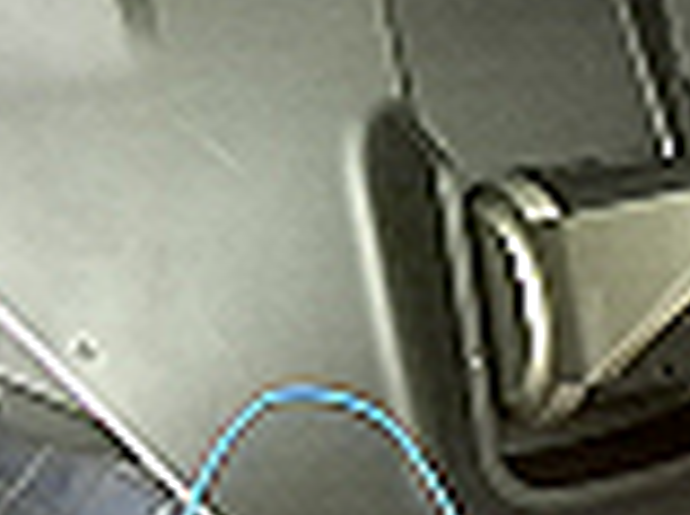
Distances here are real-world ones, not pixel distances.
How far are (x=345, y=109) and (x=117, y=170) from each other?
11.6cm

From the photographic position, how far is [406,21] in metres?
0.478

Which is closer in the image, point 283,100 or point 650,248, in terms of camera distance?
point 650,248

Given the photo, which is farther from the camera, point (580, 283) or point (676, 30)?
point (676, 30)

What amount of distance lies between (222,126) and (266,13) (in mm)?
67

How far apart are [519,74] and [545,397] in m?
0.223

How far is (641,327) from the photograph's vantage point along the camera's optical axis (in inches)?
11.37

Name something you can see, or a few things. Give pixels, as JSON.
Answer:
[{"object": "blue cable", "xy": [318, 397]}]

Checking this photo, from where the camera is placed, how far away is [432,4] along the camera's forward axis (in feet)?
1.593

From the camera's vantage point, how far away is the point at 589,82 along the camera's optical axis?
0.493 meters

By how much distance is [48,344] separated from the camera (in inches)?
14.46

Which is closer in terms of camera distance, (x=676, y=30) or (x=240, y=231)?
(x=240, y=231)

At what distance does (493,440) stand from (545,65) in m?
0.247

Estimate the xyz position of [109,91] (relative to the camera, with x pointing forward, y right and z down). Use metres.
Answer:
(0.397, -0.109, -0.078)

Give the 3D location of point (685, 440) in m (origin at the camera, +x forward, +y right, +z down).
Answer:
(0.420, 0.194, 0.105)

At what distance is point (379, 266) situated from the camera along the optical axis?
0.403 m

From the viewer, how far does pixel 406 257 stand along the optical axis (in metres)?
0.397

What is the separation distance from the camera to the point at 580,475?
399 millimetres
